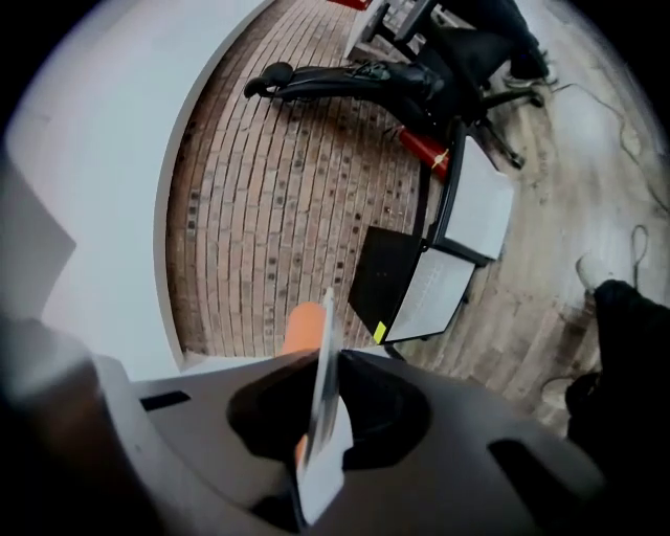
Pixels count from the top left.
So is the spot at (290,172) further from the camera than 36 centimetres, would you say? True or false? true
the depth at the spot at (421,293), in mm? 537 millimetres
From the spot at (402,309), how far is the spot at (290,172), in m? 0.761 metres
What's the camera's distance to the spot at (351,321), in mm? 955 millimetres
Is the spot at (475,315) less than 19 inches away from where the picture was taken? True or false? false
